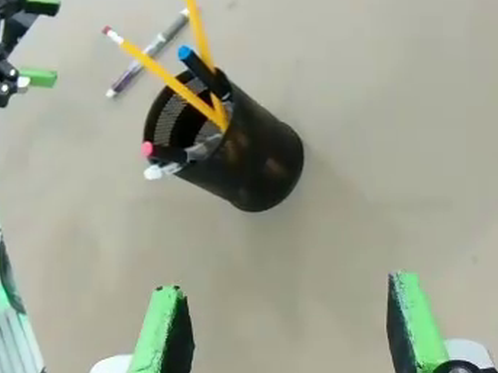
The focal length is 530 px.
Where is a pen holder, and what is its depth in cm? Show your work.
Pixel: (253, 167)
Opposite edges: (160, 94), (288, 195)
Size in pixels = √((288 − 160)² + (195 − 94)²) = 163 px
Real size ≈ 12.4 cm
Depth = focal length × real size / size in pixels = 530 × 12.4 / 163 = 40.3 cm
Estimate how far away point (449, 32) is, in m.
0.382
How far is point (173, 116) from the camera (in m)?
0.391
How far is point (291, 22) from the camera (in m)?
0.466
